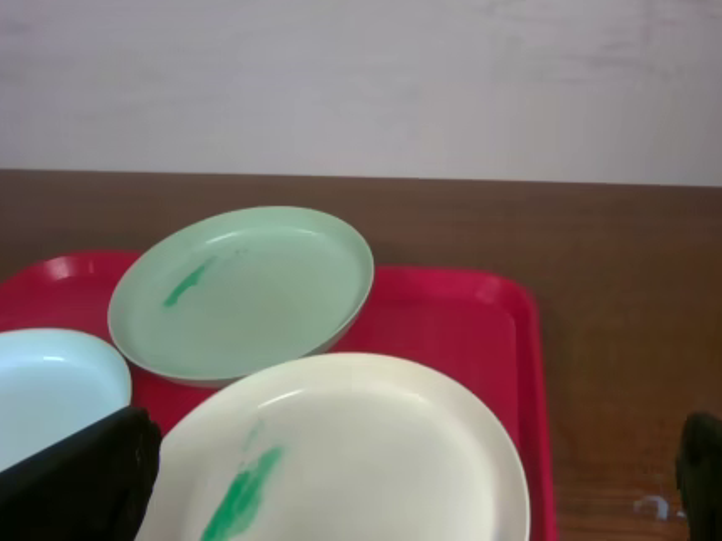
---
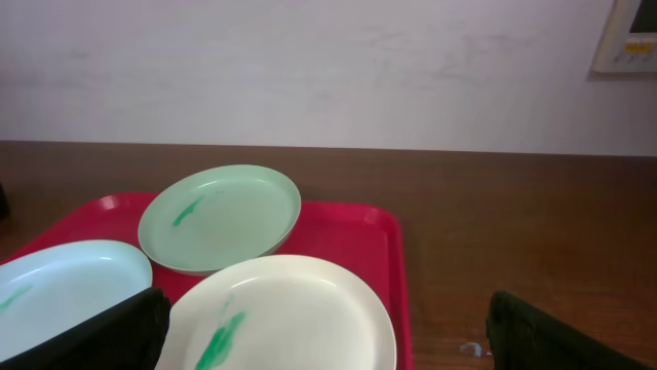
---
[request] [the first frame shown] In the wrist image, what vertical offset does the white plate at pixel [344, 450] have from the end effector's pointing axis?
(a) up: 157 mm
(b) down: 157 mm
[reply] b
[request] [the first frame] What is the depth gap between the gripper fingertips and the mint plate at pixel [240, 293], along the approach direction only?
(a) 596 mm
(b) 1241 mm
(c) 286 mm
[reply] c
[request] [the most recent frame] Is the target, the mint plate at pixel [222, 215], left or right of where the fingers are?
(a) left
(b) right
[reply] a
